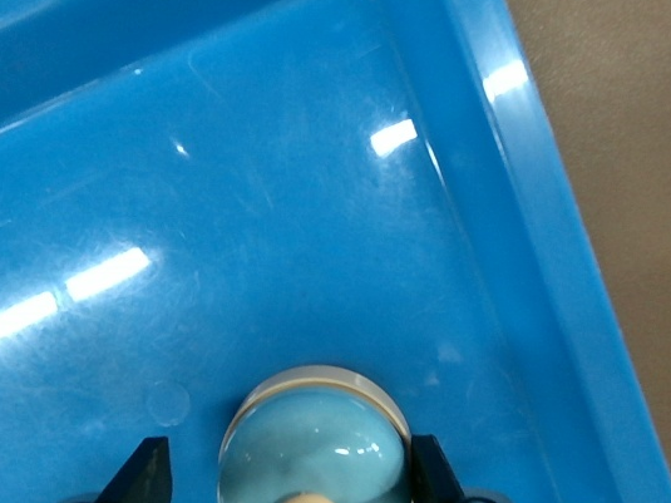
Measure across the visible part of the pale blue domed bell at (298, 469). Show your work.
Actual span ≈ 5.7 cm
Edges: (218, 469), (410, 469)
Span in the image = 410 − 218 = 192 px
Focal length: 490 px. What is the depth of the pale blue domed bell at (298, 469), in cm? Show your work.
Depth = focal length × actual span ÷ span in the image = 490 × 5.7 ÷ 192 = 14.5 cm
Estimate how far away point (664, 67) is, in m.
0.151
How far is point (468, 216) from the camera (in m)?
0.152
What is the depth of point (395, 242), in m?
0.158
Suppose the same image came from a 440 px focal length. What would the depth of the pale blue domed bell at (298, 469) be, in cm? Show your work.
Depth = focal length × actual span ÷ span in the image = 440 × 5.7 ÷ 192 = 13.1 cm
